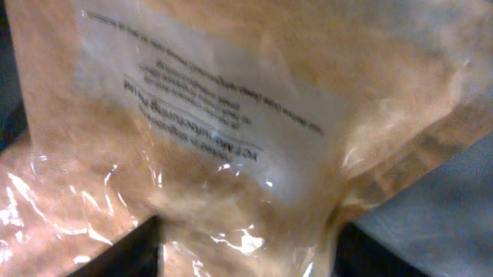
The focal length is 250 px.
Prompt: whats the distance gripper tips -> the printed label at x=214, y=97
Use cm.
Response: ~5.4 cm

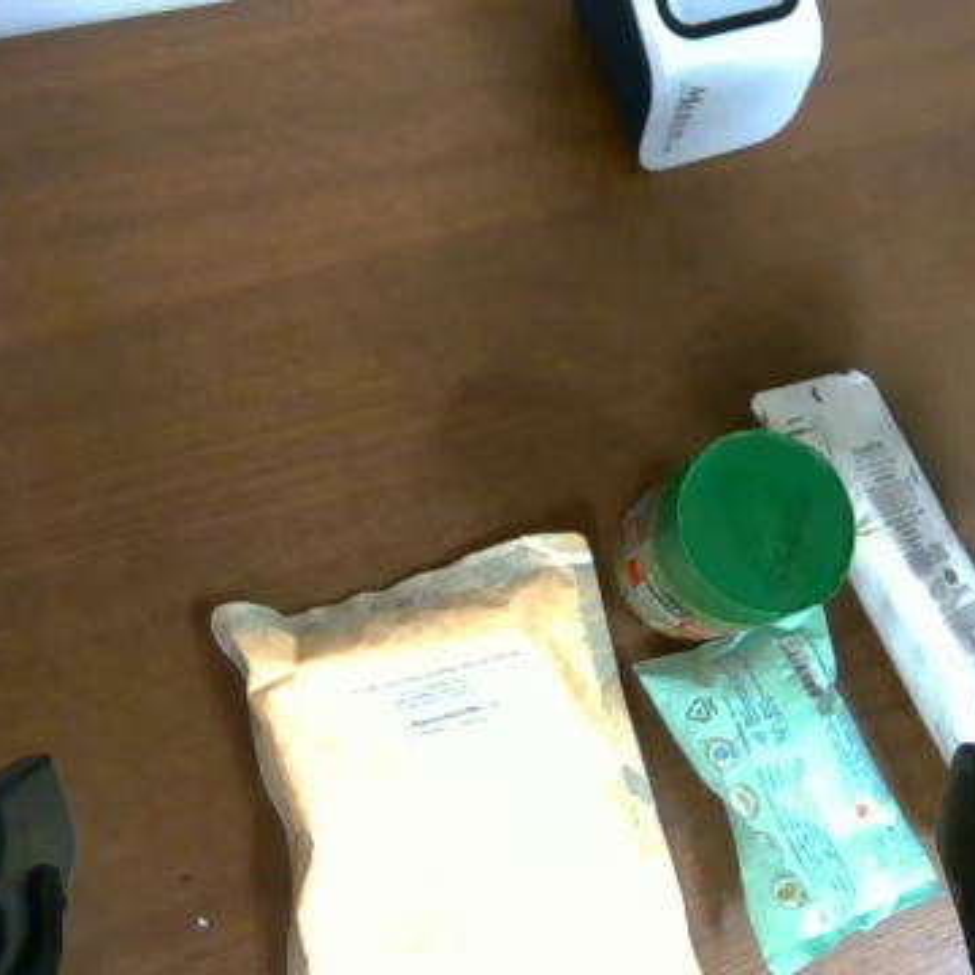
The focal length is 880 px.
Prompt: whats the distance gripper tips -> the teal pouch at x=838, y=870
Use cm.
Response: ~27.8 cm

